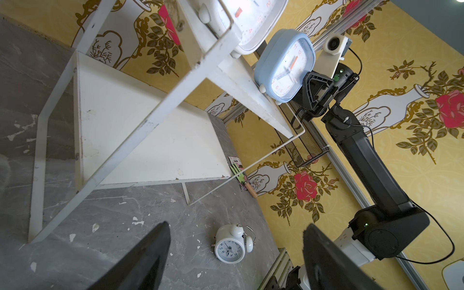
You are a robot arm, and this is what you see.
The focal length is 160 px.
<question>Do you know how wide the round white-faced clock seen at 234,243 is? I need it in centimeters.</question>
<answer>Approximately 9.7 centimeters.</answer>
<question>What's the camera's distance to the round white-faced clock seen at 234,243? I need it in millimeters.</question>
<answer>Approximately 426 millimeters.</answer>
